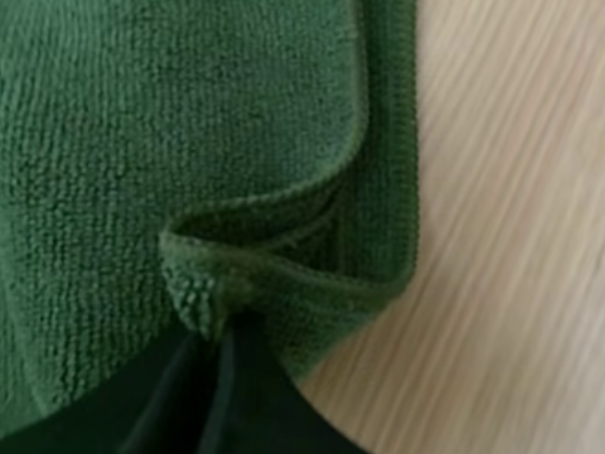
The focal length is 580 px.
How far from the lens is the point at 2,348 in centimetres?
14.8

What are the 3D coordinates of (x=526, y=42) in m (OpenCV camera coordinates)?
(0.056, -0.046, 0.142)

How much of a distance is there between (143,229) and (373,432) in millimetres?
74

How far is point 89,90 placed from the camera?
13.9cm

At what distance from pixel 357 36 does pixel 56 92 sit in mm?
75

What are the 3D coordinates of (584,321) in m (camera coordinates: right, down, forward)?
(0.064, 0.021, 0.136)

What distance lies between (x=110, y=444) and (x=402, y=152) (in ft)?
0.301

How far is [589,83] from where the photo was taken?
138 mm

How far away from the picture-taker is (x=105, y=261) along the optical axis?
0.131m

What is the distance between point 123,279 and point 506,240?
90 mm

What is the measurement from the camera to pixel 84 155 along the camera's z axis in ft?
0.447

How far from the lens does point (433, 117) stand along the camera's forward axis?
5.78 inches

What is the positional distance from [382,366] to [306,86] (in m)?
0.071

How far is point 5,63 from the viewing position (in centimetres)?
14.1

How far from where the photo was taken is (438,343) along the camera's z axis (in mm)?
144

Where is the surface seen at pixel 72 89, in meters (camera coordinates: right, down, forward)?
(-0.057, -0.034, 0.139)

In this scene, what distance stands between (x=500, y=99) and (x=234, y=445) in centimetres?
11.2

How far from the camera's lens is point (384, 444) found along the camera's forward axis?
0.477ft
